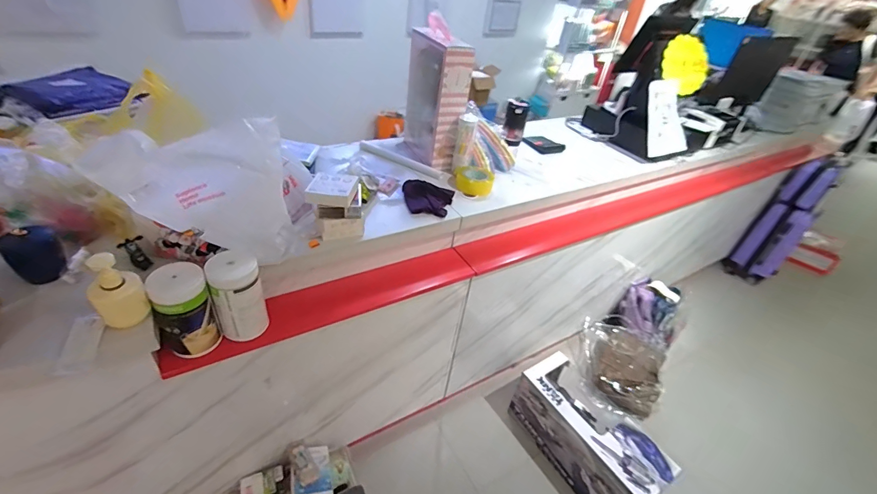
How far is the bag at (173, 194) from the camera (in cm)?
76.4
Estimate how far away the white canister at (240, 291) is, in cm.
83.0
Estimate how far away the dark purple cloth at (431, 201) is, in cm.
120.9
